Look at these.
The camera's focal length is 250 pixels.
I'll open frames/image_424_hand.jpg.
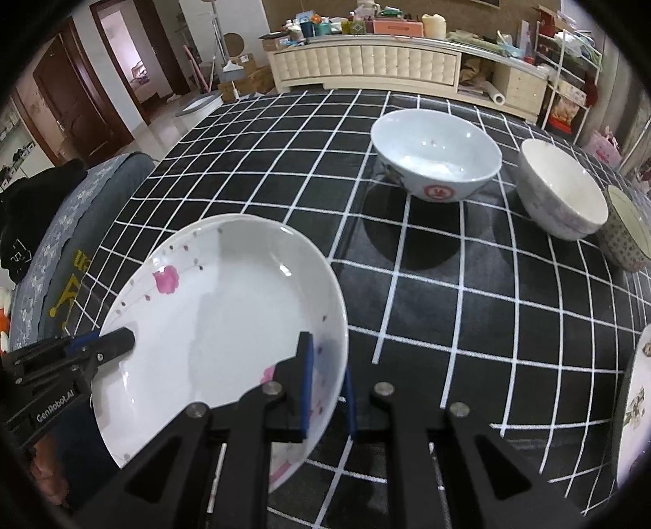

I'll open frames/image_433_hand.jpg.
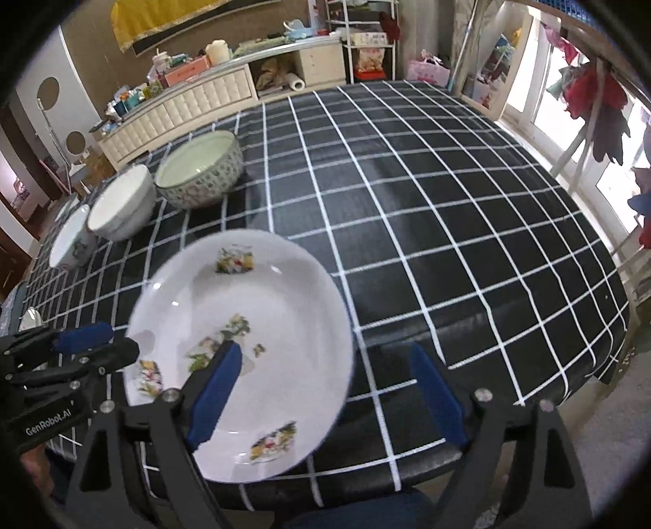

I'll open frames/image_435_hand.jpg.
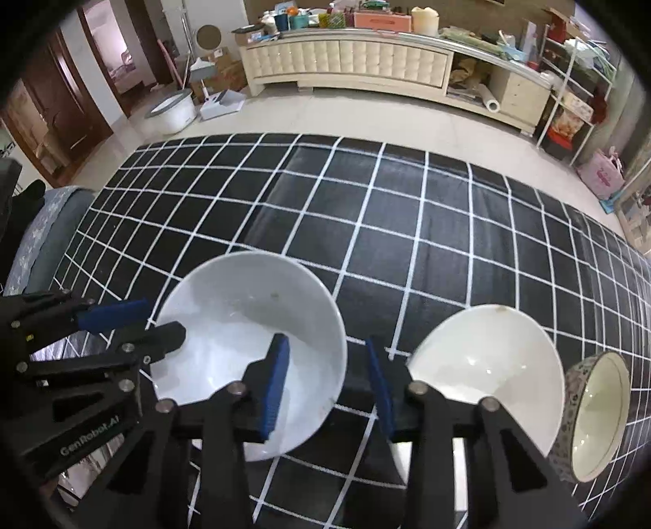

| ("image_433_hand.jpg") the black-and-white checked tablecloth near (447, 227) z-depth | 206mm |
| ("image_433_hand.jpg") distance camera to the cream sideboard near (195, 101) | 1101mm |
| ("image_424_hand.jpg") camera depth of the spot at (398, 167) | 158mm |
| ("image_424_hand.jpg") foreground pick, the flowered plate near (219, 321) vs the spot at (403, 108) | The flowered plate near (219, 321) |
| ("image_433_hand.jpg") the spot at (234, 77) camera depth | 1060mm |
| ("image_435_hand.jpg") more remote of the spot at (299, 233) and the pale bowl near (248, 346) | The spot at (299, 233) |
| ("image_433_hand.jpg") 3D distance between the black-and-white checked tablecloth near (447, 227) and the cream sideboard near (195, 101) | 1649mm |
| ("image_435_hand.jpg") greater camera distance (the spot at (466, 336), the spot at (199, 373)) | The spot at (199, 373) |
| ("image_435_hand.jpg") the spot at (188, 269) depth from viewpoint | 204mm |
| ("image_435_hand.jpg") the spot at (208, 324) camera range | 150mm |
